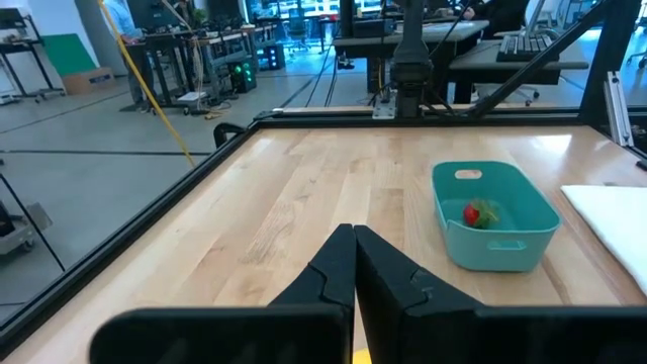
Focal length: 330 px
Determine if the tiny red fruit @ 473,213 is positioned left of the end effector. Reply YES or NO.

NO

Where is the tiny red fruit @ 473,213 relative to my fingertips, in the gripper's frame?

right: 16.6 cm / down: 11.1 cm / forward: 26.1 cm

